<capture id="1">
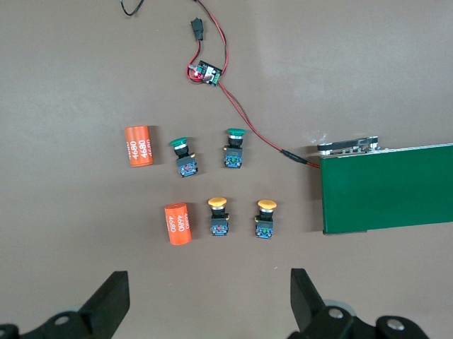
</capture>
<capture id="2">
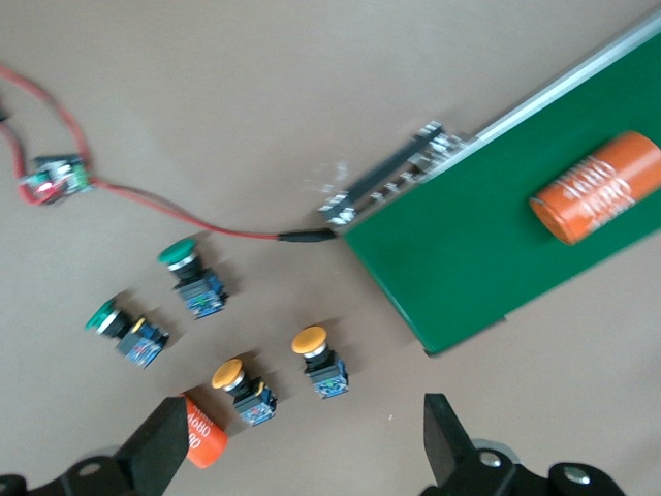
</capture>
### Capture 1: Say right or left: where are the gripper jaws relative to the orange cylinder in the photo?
Right

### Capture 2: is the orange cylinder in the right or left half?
Right

